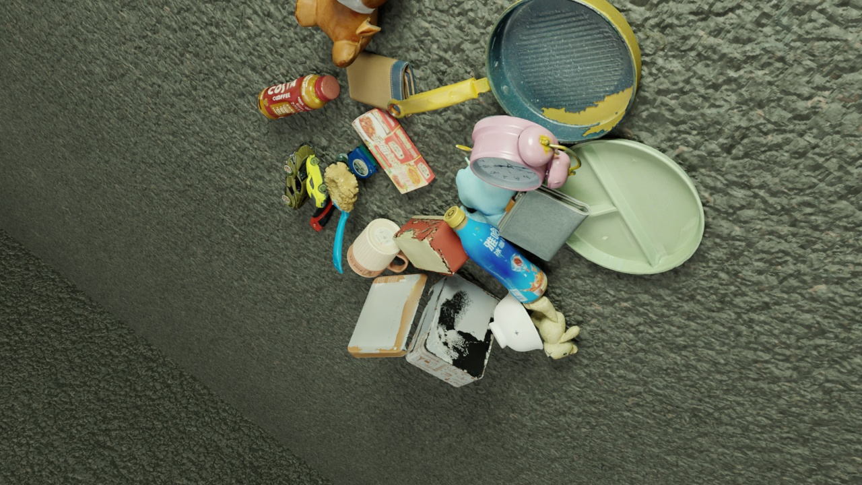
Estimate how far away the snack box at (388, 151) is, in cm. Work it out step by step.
Edges: (367, 111), (420, 187)
True size ≈ 15.8 cm
Size in the image = √((420 - 367)² + (187 - 111)²) = 93 px
Focal length ≈ 620 px
Distance from the camera = focal length × true size / size in the image = 620 × 15.8 / 93 = 105.3 cm
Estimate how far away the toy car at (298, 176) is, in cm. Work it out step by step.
Edges: (303, 143), (294, 209)
True size ≈ 13.0 cm
Size in the image = √((303 - 294)² + (209 - 143)²) = 67 px
Distance from the camera = focal length × true size / size in the image = 620 × 13.0 / 67 = 120.3 cm
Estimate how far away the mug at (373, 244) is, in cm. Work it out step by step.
Edges: (347, 260), (408, 260)
True size ≈ 12.0 cm
Size in the image = 408 - 347 = 61 px
Distance from the camera = focal length × true size / size in the image = 620 × 12.0 / 61 = 122.0 cm
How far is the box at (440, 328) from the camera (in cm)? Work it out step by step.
Edges: (363, 305), (492, 343)
True size ≈ 25.2 cm
Size in the image = √((492 - 363)² + (343 - 305)²) = 134 px
Distance from the camera = focal length × true size / size in the image = 620 × 25.2 / 134 = 116.6 cm
